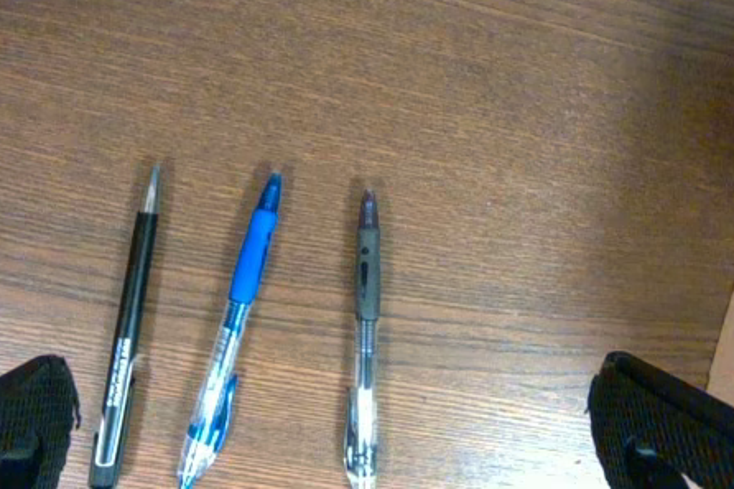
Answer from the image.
**On the image's horizontal axis, does the blue pen at column 211, row 420 fall left or right of the grey pen at column 361, row 430?**
left

**For the black pen at column 107, row 445, the stationary target, which direction must the grey pen at column 361, row 430 be moved horizontally in the image?**
left

